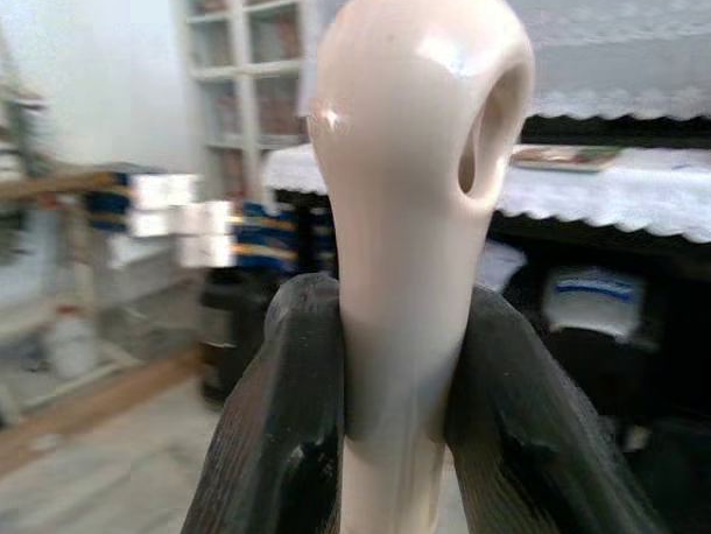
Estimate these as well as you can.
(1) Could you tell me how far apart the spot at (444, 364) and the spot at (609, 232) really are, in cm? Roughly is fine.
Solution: That's roughly 96 cm.
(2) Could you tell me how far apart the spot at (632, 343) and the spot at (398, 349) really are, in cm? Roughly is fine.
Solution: That's roughly 93 cm.
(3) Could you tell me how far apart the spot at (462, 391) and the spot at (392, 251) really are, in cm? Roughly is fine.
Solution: That's roughly 3 cm.
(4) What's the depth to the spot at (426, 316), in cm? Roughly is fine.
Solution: About 7 cm.
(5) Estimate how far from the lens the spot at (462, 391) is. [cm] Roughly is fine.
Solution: It's 7 cm away.
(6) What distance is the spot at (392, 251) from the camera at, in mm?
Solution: Roughly 65 mm.
